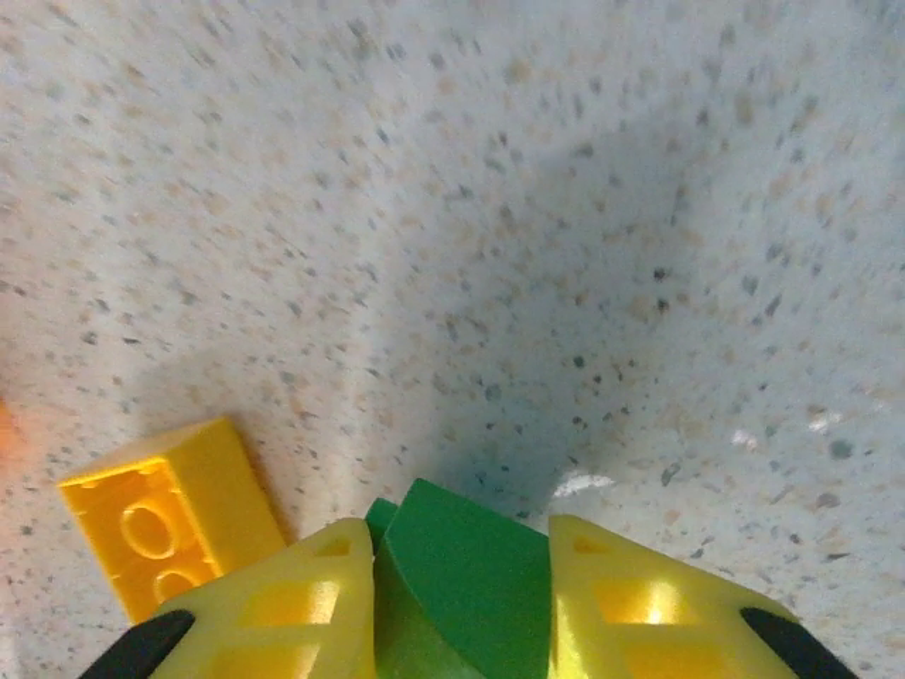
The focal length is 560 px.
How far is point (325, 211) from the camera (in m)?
0.107
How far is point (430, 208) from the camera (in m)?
0.102
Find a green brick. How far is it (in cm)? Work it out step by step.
Position in the image: (467, 559)
Edge pixels: (375, 579), (550, 579)
Apparent span = 550 - 375 = 175 px
Actual span ≈ 2.3 cm
Distance = focal length * actual span / apparent span = 560 * 2.3 / 175 = 7.4 cm
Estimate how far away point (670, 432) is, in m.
0.102
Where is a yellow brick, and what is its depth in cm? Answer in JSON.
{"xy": [163, 517], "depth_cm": 11.1}
